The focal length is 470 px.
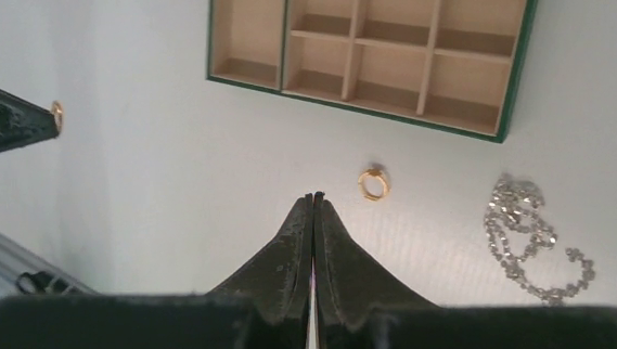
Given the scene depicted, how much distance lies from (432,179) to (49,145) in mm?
432

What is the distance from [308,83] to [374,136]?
2.31 inches

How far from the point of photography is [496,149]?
279mm

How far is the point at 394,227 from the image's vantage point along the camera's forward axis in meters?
0.329

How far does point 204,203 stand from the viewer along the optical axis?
420mm

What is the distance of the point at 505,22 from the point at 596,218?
4.82 inches

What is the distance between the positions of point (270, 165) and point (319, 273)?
28.5 cm

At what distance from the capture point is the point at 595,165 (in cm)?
25.4

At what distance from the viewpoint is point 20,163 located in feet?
1.856

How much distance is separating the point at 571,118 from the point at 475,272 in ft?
0.378

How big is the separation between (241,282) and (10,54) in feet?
1.848

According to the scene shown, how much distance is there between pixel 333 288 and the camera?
7.9 cm

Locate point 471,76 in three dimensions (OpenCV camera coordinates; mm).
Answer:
(96, -58, 271)

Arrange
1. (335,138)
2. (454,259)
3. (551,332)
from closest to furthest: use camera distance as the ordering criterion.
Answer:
(551,332)
(454,259)
(335,138)

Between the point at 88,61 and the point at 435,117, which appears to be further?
the point at 88,61

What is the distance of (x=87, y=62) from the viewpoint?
45.3cm

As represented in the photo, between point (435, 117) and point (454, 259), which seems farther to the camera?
point (454, 259)

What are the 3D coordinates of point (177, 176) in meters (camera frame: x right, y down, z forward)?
(-0.119, 0.001, 0.429)

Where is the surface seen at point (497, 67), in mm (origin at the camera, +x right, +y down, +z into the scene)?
(108, -61, 262)

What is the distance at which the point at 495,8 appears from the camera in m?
0.254

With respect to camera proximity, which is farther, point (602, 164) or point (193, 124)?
point (193, 124)

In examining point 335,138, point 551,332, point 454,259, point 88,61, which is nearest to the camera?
point 551,332

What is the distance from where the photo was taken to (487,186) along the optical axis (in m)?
0.288
